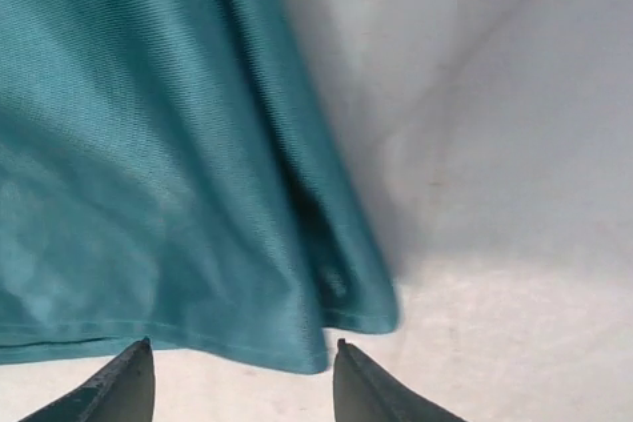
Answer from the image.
Q1. Along the approach axis only, how far from the fingertips to the cloth near column 33, row 140?
a) 13.6 centimeters
b) 6.9 centimeters
A1. b)

Q2. In this picture, the cloth near column 33, row 140 is left of the gripper or right?
a) left
b) right
A2. a)

